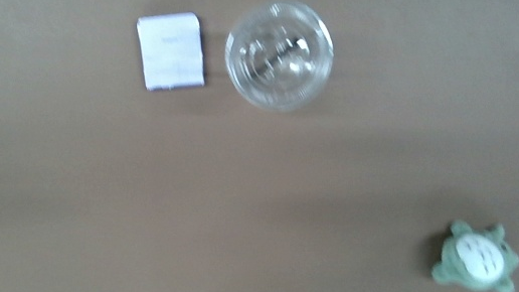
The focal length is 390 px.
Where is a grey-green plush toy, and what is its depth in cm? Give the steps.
Location: (478, 261)
Edge pixels: (472, 289), (481, 231)
Span in pixels = √((481 - 472)² + (289 - 231)²) = 59 px
True span ≈ 7.9 cm
Depth = focal length · true span / span in pixels = 390 · 7.9 / 59 = 52.2 cm
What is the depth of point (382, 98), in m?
0.508
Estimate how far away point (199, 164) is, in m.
0.535
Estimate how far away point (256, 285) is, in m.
0.585
